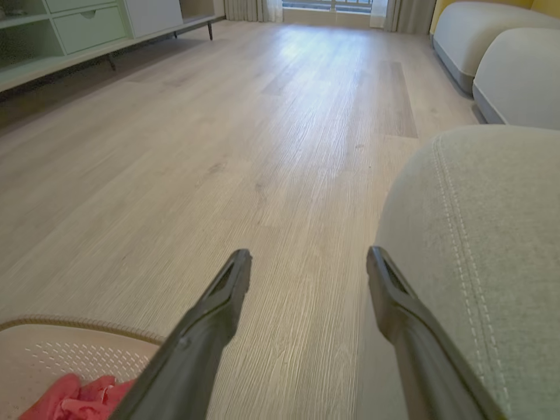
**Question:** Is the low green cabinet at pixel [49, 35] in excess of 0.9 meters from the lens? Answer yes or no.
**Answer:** yes

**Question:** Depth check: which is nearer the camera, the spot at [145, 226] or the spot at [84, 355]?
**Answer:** the spot at [84, 355]

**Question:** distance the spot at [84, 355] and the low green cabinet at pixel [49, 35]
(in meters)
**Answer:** 1.367 meters

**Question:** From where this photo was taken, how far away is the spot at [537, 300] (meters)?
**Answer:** 0.142 meters

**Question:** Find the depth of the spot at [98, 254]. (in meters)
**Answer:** 0.665 meters

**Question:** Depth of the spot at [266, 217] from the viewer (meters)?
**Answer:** 0.740 meters

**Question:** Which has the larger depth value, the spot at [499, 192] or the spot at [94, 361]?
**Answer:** the spot at [94, 361]

